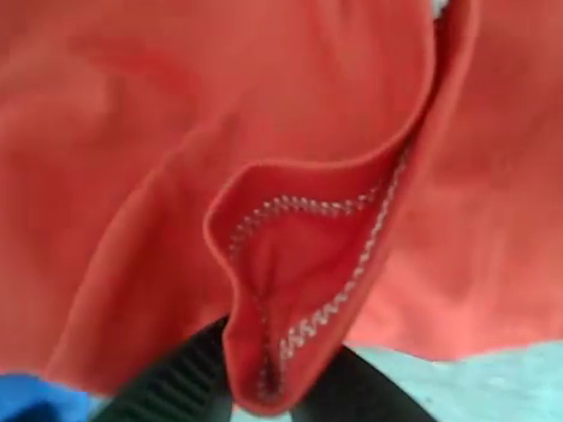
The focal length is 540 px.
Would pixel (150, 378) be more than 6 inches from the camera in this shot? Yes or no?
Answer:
No
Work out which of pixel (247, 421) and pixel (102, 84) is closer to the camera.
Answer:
Pixel (102, 84)
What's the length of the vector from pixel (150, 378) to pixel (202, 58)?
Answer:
3.4 inches
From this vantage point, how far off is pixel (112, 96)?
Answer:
5.8 inches
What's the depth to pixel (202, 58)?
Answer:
5.9 inches
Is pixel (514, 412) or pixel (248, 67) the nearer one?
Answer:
Pixel (248, 67)
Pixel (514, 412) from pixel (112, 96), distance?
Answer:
7.4 inches
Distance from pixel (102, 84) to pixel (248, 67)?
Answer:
1.5 inches
